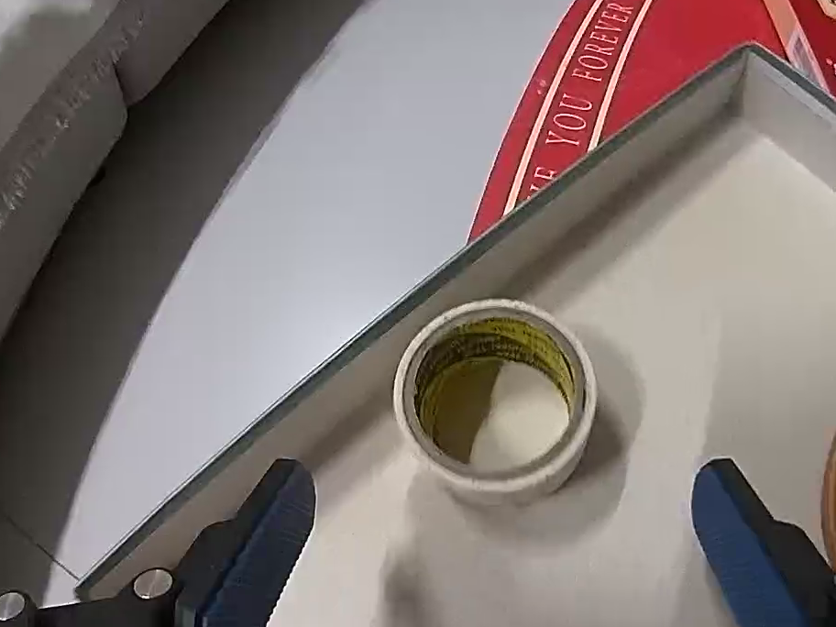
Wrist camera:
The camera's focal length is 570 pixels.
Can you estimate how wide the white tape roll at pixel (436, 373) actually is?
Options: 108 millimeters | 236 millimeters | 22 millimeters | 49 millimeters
49 millimeters
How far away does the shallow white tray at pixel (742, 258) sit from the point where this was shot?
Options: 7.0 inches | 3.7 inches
7.0 inches
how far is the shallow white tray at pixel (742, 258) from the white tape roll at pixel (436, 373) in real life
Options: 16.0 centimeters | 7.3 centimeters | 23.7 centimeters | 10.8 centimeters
10.8 centimeters
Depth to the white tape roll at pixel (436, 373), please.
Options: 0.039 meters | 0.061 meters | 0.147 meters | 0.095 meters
0.147 meters
